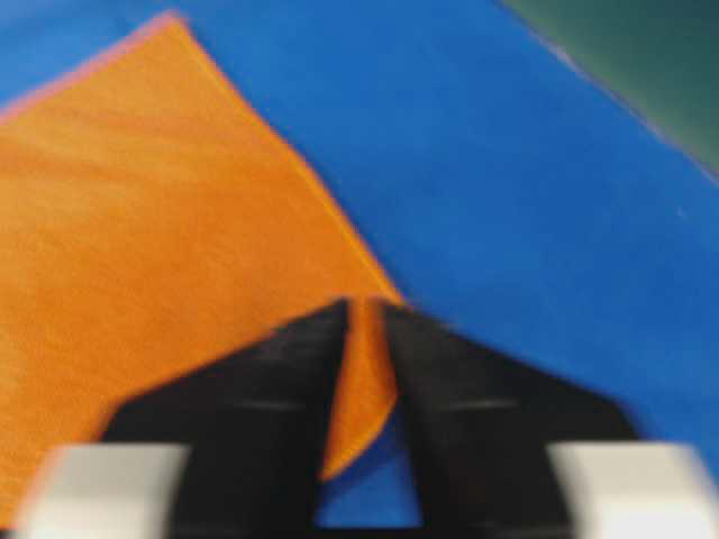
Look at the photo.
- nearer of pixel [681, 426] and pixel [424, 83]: pixel [681, 426]
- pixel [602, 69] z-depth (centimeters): 38.5
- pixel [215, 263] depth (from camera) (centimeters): 32.8
